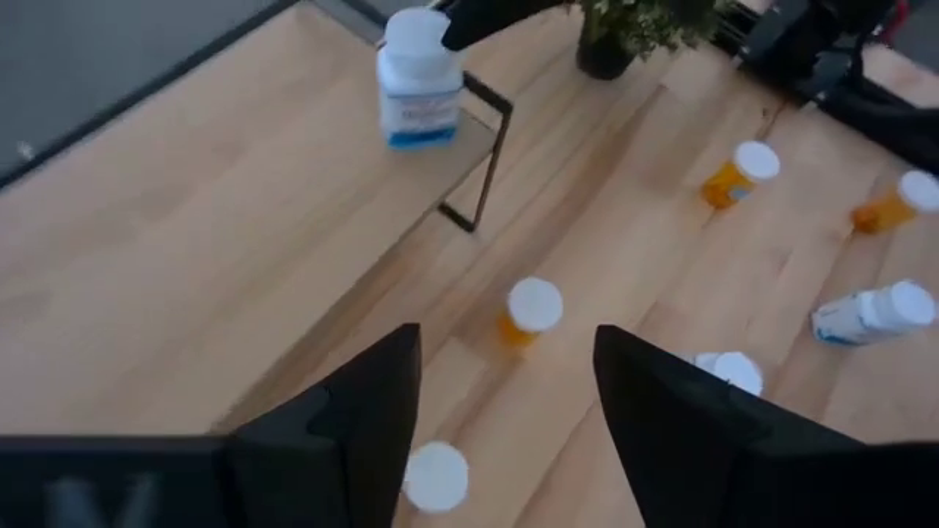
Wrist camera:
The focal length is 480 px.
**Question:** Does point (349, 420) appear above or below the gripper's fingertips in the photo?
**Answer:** Below.

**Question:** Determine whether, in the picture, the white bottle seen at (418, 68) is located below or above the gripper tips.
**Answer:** Above.

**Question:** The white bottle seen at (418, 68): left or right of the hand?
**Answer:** Left.

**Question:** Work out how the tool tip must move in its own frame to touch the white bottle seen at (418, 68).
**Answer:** 4.1 cm left; 7.0 cm up; 18.9 cm forward.

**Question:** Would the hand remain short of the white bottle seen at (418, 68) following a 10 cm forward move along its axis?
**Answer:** Yes.

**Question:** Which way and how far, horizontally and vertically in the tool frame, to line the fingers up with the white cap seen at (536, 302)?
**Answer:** 4.0 cm right; 10.2 cm down.

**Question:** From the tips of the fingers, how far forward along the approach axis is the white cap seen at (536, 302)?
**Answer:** Approximately 25.4 cm.

